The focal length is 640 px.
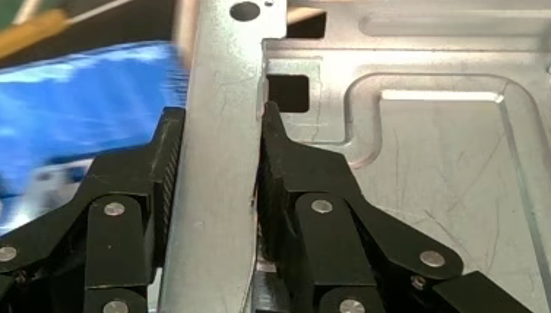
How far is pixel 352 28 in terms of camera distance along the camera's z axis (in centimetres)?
19.9

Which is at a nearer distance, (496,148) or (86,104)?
(496,148)

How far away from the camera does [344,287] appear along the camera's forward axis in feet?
0.335

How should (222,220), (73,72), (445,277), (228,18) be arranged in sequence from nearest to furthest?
(445,277) < (222,220) < (228,18) < (73,72)

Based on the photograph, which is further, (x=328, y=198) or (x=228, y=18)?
(x=228, y=18)

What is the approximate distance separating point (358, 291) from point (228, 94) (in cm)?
7.7

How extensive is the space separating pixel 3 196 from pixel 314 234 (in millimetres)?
338

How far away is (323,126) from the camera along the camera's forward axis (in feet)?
0.643

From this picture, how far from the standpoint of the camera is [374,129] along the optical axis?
19.6cm

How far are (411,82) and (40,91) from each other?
8.97 inches

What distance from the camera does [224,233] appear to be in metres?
0.140

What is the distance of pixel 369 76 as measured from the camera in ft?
0.667

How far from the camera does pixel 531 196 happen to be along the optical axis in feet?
0.592

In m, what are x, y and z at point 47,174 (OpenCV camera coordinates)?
(-0.137, 0.011, 0.369)

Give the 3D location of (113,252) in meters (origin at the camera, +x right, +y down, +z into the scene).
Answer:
(-0.028, 0.016, 0.106)

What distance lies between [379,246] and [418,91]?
9.7 centimetres

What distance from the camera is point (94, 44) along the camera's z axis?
0.570 metres

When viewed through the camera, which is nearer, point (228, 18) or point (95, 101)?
point (228, 18)

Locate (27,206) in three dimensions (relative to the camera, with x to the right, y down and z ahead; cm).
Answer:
(-14.2, 2.9, 34.8)

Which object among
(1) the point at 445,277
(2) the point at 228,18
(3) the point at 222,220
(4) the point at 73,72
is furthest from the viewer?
(4) the point at 73,72

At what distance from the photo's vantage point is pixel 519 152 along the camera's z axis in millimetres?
188

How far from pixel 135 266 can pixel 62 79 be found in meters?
0.264

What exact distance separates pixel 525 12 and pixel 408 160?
56 mm
